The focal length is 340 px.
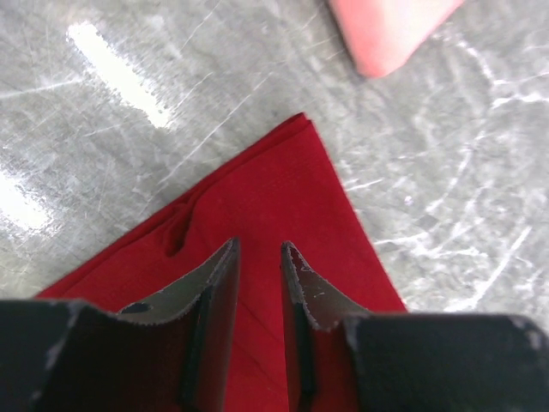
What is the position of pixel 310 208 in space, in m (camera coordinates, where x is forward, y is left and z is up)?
(0.216, -0.024, 0.000)

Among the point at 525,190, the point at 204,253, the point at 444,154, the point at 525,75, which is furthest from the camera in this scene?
the point at 525,190

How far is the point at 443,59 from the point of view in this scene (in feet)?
0.790

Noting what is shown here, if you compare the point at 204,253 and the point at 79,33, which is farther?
the point at 204,253

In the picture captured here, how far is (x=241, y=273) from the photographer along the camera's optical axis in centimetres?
20.6

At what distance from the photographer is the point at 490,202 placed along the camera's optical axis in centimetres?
29.8

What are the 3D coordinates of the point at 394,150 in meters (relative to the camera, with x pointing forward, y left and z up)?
(0.240, -0.087, 0.041)

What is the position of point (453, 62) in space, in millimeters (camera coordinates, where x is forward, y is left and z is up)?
(245, -133, 108)

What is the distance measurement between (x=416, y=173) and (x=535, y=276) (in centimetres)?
22.5

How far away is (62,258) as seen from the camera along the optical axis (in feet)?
0.548

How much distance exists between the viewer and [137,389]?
0.170 ft

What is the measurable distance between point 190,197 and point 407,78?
169 mm

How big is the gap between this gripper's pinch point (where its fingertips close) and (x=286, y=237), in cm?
6.6

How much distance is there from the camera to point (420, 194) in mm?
260

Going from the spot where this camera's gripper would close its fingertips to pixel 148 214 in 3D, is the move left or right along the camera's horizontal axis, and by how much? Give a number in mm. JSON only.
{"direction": "left", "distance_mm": 61}

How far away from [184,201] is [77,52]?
85 millimetres

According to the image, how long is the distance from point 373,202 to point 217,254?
152 mm

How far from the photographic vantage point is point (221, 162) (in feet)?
0.624

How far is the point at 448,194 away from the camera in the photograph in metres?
0.272

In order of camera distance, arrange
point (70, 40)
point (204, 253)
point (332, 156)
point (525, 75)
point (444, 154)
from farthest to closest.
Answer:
point (525, 75), point (444, 154), point (332, 156), point (204, 253), point (70, 40)

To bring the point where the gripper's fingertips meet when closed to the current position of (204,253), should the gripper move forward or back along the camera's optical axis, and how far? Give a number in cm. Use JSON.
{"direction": "forward", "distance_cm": 4.3}

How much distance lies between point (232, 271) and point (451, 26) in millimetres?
238

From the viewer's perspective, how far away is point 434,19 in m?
0.193

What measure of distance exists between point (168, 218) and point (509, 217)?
0.311 meters

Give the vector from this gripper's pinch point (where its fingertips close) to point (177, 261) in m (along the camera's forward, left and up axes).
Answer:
(0.036, 0.047, -0.012)

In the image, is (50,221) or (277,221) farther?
(277,221)
